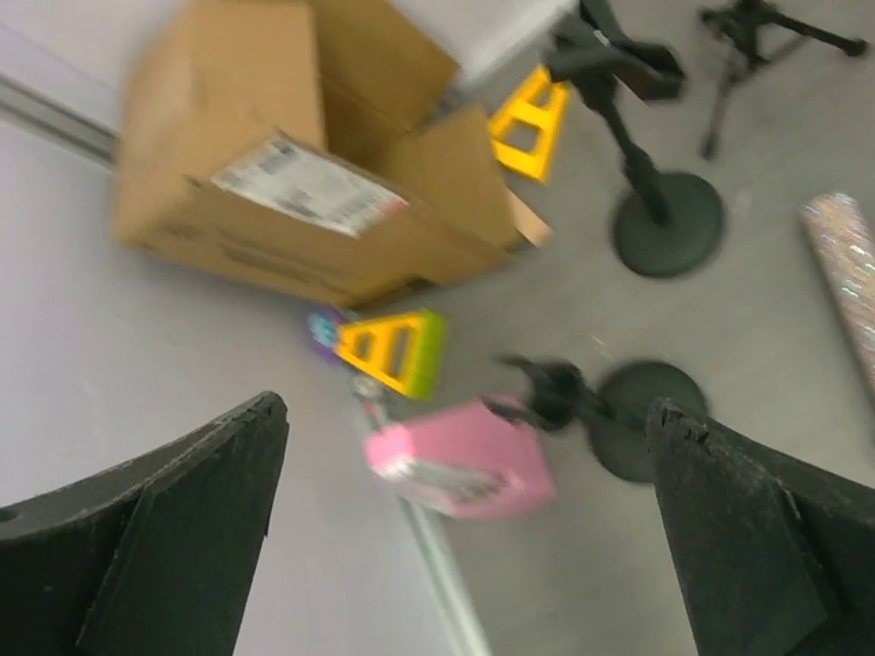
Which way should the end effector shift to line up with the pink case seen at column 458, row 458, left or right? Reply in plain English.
The lateral correction needed for the pink case seen at column 458, row 458 is to the left.
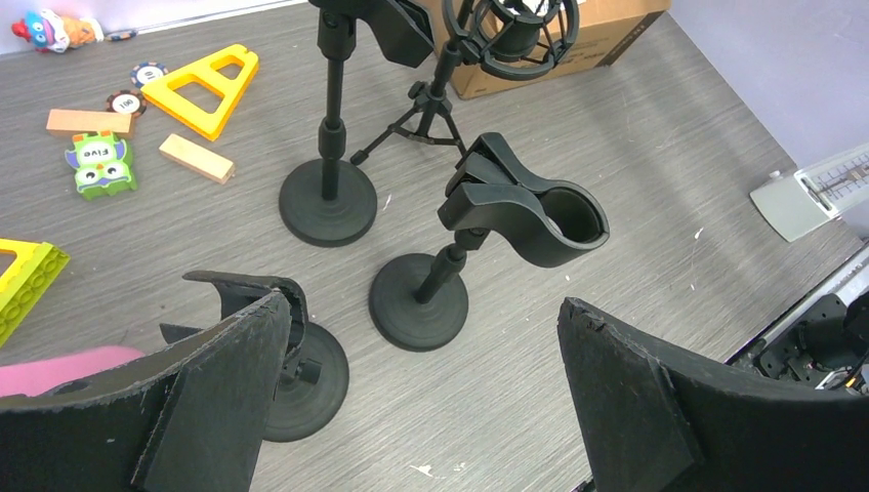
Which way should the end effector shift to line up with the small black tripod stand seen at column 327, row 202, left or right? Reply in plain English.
The lateral correction needed for the small black tripod stand seen at column 327, row 202 is to the left.
